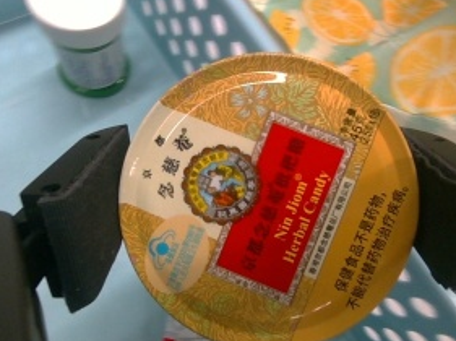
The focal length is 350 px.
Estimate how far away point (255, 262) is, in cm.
7.6
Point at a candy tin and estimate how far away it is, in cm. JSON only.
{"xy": [268, 190], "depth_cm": 7.6}
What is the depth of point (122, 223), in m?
0.077
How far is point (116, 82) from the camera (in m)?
0.197
